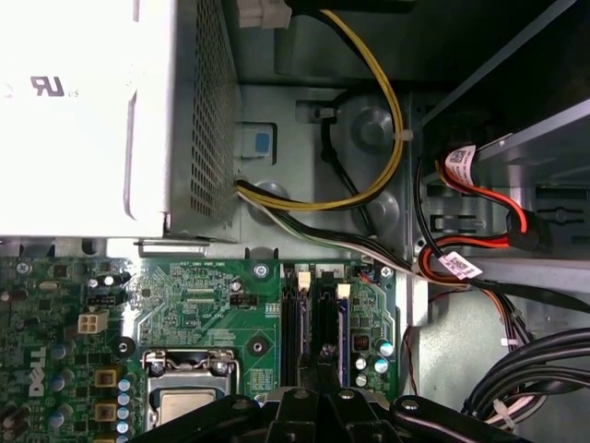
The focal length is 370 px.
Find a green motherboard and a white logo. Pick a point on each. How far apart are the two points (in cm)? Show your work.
Green motherboard: pixel (95, 331), depth ~ 19.2 cm
White logo: pixel (38, 374), depth ~ 20.1 cm
Offset across the image ~ 4.5 cm
Depth offset = 20.1 - 19.2 = 0.9 cm
Total distance = sqrt(offset across the image**2 + depth offset**2) = sqrt(4.5**2 + 0.9**2) = 4.6 cm
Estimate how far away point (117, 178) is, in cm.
7.0
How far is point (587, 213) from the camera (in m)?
0.229
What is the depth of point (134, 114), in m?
0.071
